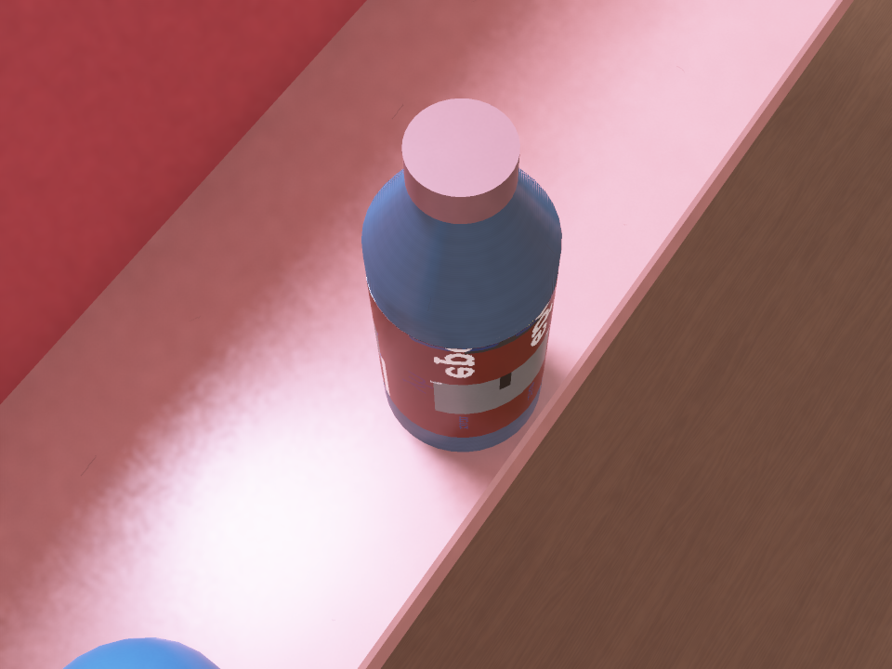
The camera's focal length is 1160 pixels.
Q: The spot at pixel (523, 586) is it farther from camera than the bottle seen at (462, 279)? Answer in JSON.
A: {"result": true}
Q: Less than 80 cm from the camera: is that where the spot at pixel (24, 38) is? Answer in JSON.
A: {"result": true}
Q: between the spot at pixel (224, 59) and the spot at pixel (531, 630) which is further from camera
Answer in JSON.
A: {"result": "spot at pixel (531, 630)"}
